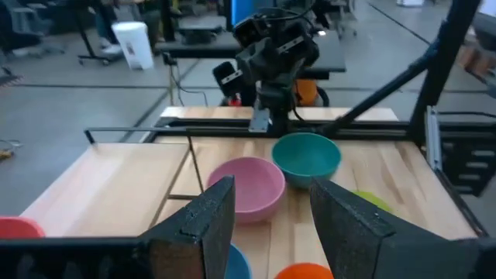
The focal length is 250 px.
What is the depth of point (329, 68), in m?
0.98
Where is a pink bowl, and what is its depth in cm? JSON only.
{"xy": [244, 187], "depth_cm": 53.9}
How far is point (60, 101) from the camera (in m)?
3.02
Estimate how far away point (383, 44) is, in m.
4.00
